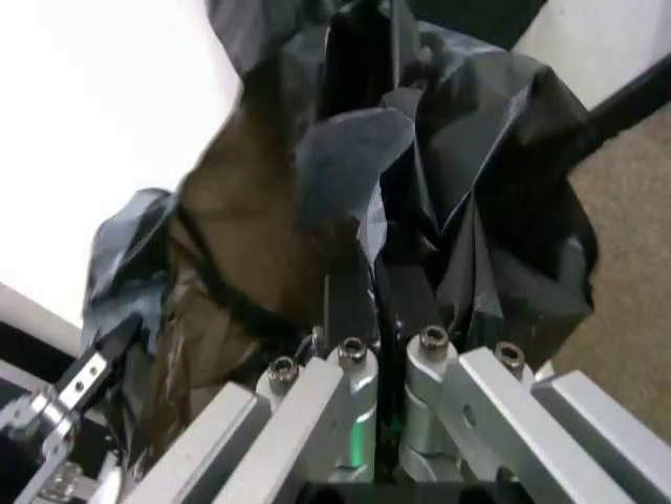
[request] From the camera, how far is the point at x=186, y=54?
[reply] 38.4 cm.
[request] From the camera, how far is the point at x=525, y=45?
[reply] 34.7 cm.
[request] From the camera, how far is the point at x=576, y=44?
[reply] 34.3 cm.
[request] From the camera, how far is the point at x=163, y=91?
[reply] 40.8 cm.
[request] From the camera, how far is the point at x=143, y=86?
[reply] 40.7 cm.
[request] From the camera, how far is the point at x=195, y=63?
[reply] 38.9 cm.
